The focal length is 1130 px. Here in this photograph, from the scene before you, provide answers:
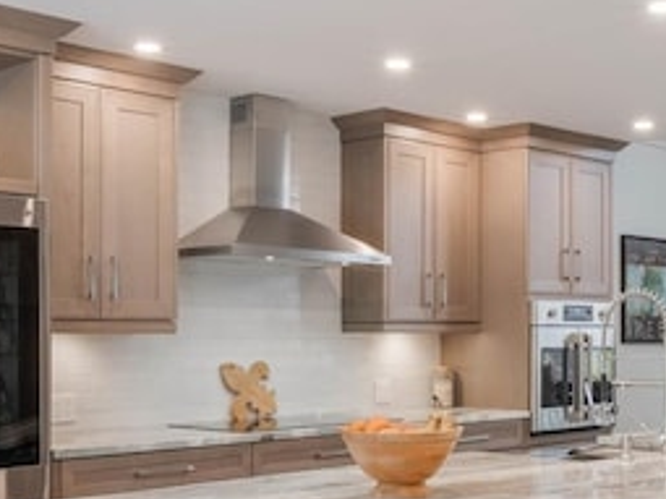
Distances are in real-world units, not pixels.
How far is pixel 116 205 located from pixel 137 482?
1122 mm

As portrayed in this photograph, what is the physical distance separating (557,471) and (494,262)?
2980 millimetres

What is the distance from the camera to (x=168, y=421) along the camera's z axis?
5245 mm

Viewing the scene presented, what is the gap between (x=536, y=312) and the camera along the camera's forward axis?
603cm

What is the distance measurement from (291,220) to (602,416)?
1710 mm

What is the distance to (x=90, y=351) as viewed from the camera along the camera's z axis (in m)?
5.04

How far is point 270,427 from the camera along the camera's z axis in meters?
5.01

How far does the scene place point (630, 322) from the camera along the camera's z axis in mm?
7572

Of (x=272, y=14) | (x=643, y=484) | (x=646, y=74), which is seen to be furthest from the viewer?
(x=646, y=74)

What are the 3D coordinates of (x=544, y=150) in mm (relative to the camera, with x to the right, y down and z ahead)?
(1163, -542, 6181)

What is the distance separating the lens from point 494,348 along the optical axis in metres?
6.13

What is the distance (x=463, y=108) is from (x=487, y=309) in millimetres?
1169

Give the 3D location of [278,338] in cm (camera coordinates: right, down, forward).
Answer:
(-27, 45, 570)

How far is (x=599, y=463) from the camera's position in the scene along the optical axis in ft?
11.3

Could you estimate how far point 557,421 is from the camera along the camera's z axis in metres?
6.11

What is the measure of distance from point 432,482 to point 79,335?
227cm

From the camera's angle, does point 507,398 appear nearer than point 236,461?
No

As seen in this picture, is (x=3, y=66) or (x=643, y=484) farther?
(x=3, y=66)

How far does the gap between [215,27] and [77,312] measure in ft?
4.05

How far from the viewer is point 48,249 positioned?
13.6 ft

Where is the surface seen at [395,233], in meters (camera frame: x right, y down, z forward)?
(0.33, -0.08, 5.87)

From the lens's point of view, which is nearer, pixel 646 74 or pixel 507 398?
pixel 646 74

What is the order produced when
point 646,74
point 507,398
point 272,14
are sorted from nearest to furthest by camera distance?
1. point 272,14
2. point 646,74
3. point 507,398
